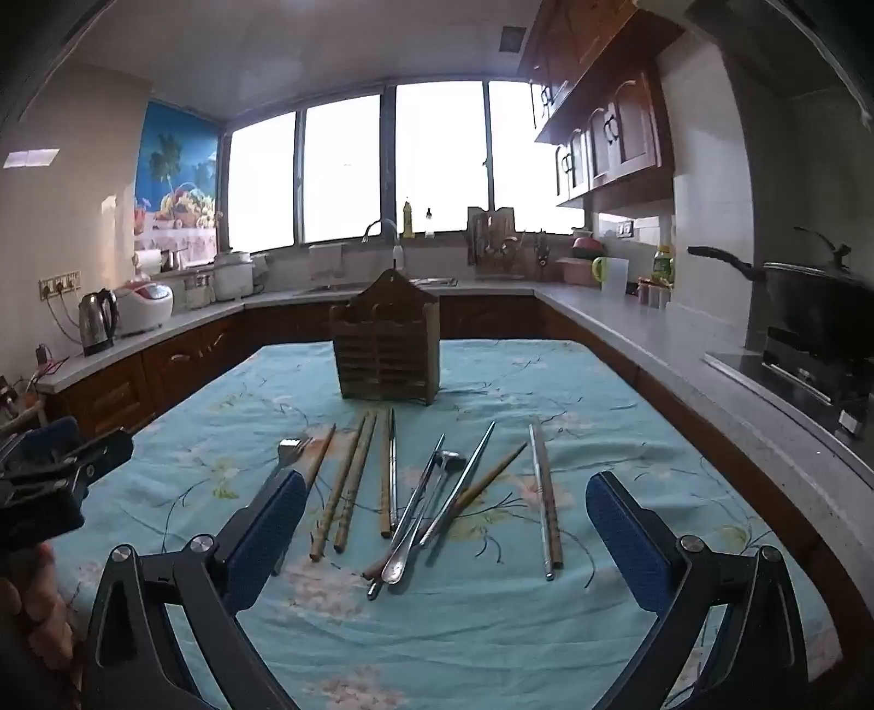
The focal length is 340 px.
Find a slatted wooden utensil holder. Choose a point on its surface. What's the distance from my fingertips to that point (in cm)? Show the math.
Where the fingertips would meet: pixel (446, 468), depth ≈ 12.9 cm
Slatted wooden utensil holder: pixel (387, 331), depth ≈ 44.1 cm
Ahead = object depth − fingertip depth = 44.1 − 12.9 = 31.2 cm
Right of the fingertips ≈ -7.7 cm
Down from the fingertips ≈ -9.4 cm
Distance = √(ahead² + right² + down²) = √(31.2² + (-7.7)² + (-9.4)²) = 33.5 cm
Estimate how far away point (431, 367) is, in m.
0.46
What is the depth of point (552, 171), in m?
1.84
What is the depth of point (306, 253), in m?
1.91
